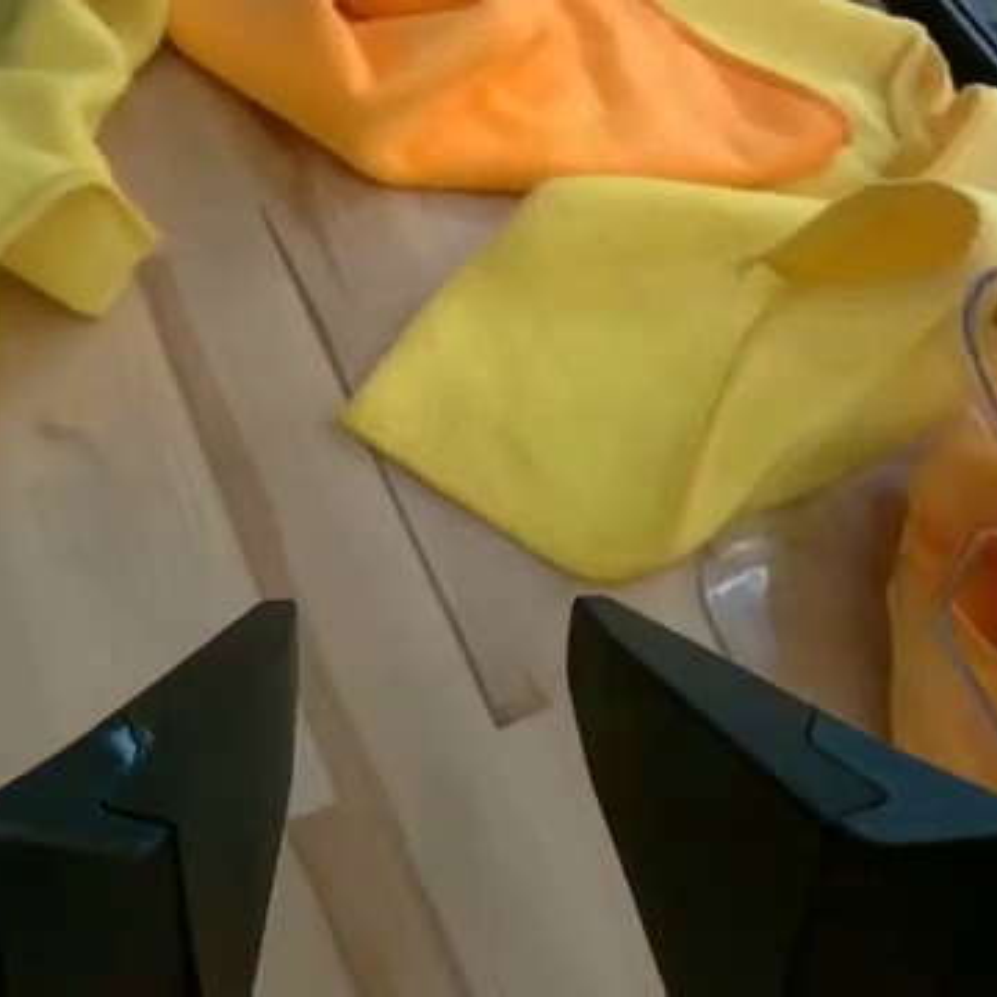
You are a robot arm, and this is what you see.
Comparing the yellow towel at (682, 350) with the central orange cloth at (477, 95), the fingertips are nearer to the yellow towel.
